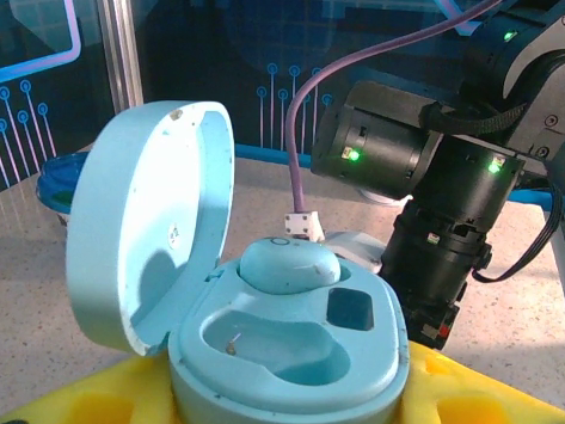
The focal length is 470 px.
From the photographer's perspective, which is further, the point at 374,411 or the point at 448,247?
the point at 448,247

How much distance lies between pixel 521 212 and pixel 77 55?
0.69 metres

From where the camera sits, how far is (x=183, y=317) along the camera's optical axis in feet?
0.27

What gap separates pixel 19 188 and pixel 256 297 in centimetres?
67.5

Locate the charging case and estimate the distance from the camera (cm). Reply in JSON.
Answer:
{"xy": [282, 362], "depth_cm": 7.3}

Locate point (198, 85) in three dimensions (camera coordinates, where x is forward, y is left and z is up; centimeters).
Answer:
(78.7, 14.2, 21.5)

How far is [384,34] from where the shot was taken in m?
0.64

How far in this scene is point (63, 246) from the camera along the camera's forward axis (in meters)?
0.53

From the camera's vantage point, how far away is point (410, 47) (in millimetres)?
638

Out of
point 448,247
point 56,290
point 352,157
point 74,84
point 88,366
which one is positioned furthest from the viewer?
point 74,84

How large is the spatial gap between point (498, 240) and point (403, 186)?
1.060ft

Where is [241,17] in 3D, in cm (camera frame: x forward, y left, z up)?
(70.2, 6.2, 29.7)

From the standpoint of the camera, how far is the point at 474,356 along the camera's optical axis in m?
0.39

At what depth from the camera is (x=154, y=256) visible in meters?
0.09

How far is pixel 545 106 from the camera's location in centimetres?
23.6

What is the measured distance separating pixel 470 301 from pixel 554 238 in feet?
0.68

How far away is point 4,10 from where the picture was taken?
1.947ft

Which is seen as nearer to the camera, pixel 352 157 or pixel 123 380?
pixel 123 380
